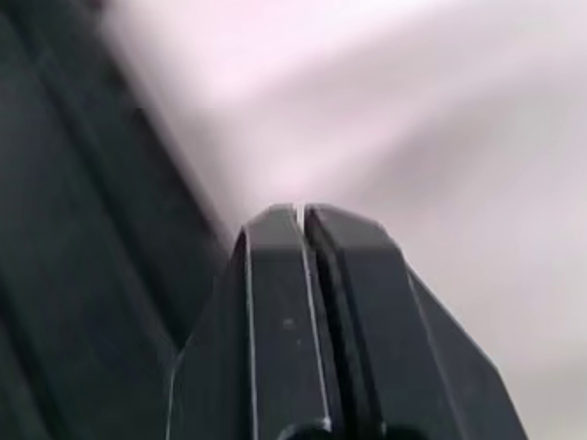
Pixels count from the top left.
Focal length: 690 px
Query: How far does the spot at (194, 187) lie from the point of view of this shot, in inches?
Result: 7.3
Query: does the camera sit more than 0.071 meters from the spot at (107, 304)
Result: Yep
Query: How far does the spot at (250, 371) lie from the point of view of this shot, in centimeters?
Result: 6.3
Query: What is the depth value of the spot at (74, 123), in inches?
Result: 7.5
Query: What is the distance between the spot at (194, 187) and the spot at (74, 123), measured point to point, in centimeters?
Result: 4.0
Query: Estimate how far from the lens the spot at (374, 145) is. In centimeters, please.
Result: 19.8
